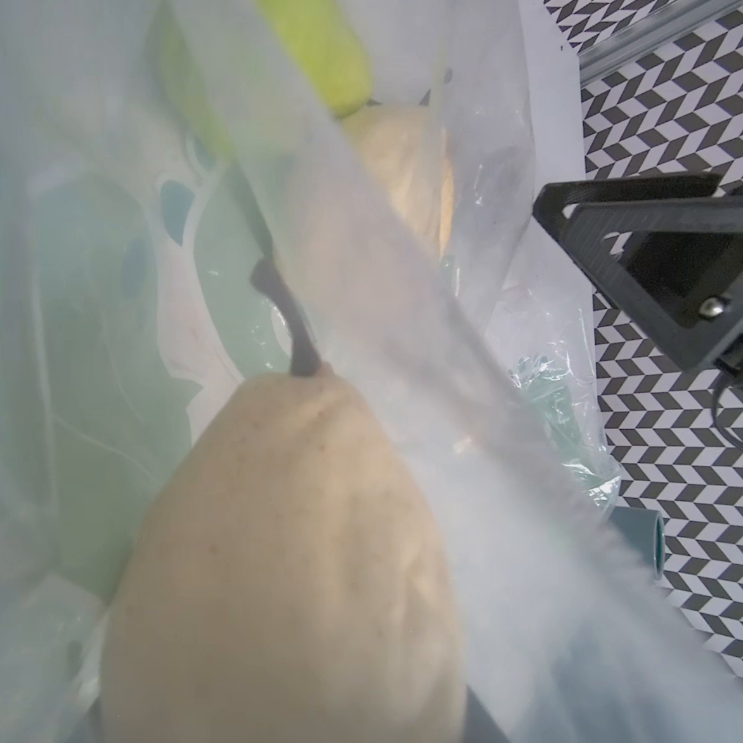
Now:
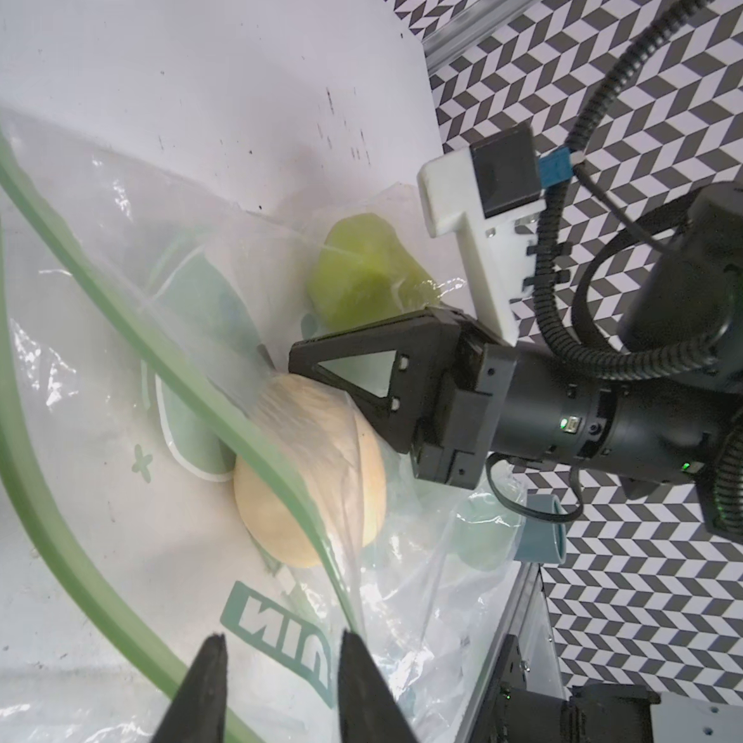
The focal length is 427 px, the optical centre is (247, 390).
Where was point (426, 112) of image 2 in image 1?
[574, 122]
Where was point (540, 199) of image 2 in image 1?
moved
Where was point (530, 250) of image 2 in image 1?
moved
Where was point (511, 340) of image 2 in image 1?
moved
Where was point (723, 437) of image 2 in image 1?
moved
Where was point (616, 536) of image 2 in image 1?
[719, 577]
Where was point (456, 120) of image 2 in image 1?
[600, 135]
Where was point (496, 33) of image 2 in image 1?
[666, 48]
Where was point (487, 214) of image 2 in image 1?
moved
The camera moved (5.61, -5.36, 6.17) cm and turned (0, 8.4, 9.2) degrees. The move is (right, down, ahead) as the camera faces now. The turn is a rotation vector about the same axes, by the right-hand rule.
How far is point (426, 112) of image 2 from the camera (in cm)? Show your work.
Same point in image 1: (574, 122)
Lens distortion: small, but non-square pixels can throw off triangulation
Estimated depth ≈ 60.9 cm
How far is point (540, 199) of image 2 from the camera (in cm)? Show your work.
Same point in image 1: it moved, so can't triangulate
Estimated depth ≈ 17.8 cm
